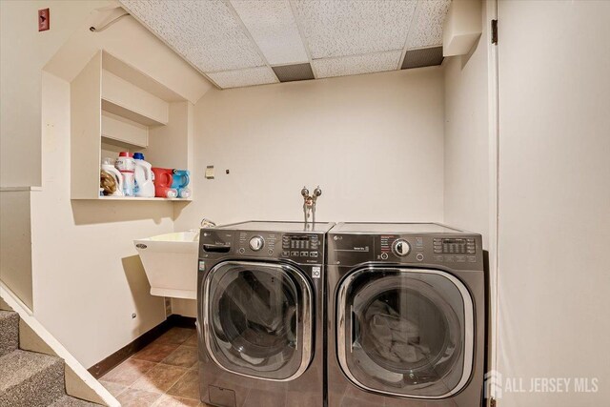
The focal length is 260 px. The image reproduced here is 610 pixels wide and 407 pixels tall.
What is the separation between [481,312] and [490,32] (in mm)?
1307

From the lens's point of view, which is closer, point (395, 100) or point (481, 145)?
point (481, 145)

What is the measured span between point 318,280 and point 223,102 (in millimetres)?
1906

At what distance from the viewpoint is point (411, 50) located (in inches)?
71.6

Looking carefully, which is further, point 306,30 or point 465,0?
point 306,30

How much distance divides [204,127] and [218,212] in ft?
2.68

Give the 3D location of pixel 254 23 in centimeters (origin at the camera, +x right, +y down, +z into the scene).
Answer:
(-30, -107, 155)

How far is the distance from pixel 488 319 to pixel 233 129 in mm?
2287

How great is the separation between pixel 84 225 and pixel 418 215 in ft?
7.81

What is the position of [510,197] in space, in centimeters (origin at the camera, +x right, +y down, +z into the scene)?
(85, -2, 108)

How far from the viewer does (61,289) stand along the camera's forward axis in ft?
5.17

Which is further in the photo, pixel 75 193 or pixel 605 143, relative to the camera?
pixel 75 193

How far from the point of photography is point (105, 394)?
1408 millimetres

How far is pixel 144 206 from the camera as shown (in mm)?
2184

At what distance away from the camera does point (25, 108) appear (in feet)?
4.99

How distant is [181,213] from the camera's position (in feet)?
8.15

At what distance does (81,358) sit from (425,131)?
2878 millimetres

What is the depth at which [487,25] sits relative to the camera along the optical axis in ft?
4.10

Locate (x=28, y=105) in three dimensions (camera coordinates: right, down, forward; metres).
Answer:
(-1.61, -0.57, 1.51)

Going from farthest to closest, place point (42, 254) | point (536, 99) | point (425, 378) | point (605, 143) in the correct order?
point (42, 254) → point (425, 378) → point (536, 99) → point (605, 143)

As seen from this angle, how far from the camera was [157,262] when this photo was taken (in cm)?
186

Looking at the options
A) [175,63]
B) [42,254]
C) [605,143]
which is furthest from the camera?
[175,63]

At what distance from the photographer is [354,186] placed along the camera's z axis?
216 cm
